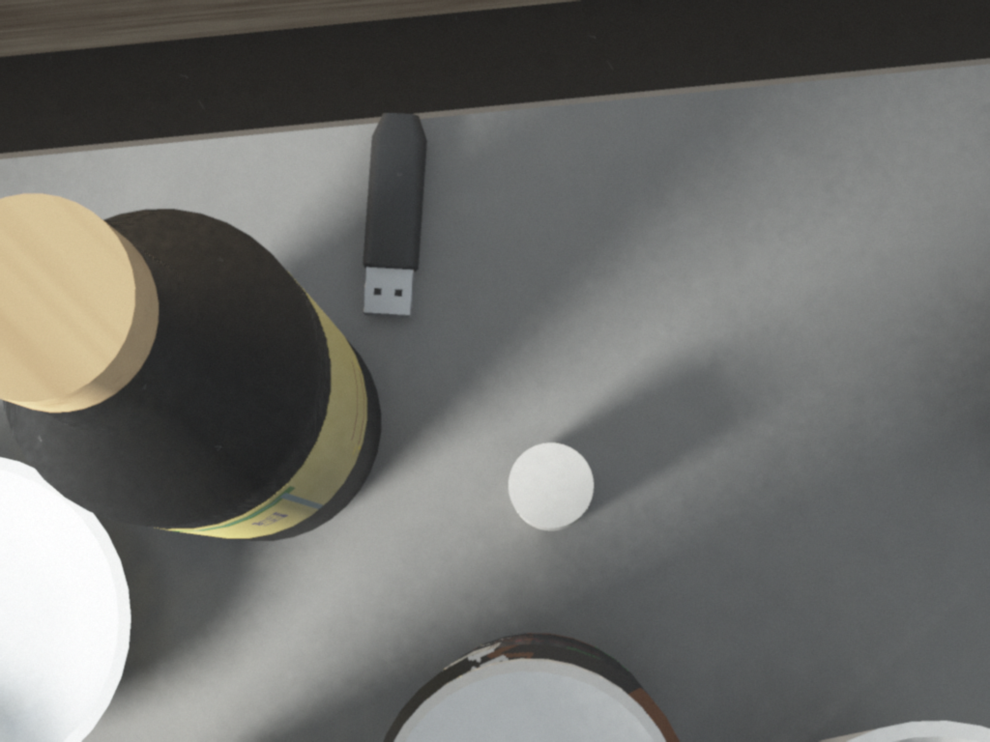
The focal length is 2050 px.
Q1. What is the depth value of pixel (439, 681)? Roughly is fine.
A1. That's 41 centimeters.

Q2. What is the depth value of the bottle at pixel (177, 373)? Roughly is fine.
A2. That's 33 centimeters.

Q3. What is the depth value of the plug at pixel (393, 214)? Roughly is fine.
A3. That's 52 centimeters.

Q4. What is the depth value of the cap at pixel (551, 486)? Roughly is fine.
A4. That's 49 centimeters.

Q5. What is the depth value of pixel (277, 294)? Roughly is fine.
A5. That's 37 centimeters.

